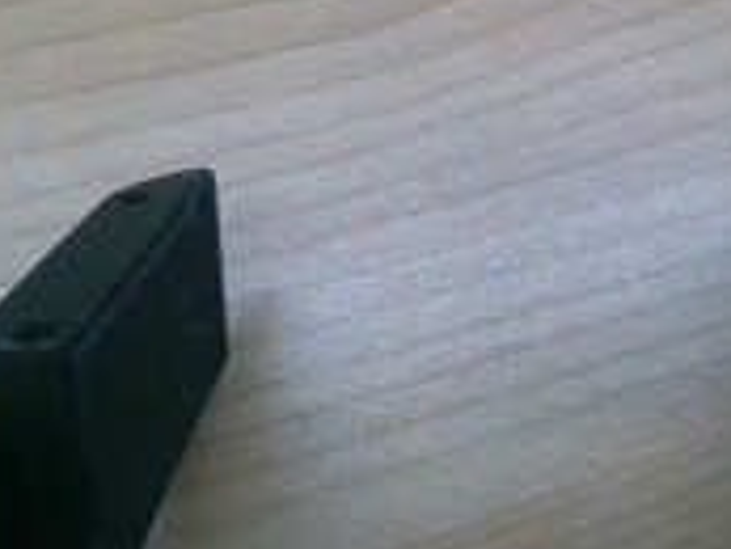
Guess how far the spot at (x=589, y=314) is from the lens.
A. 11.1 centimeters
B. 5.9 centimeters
A.

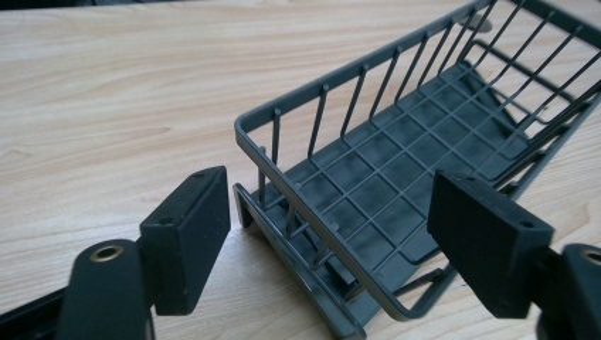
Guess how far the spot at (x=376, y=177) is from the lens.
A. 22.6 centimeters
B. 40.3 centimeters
A.

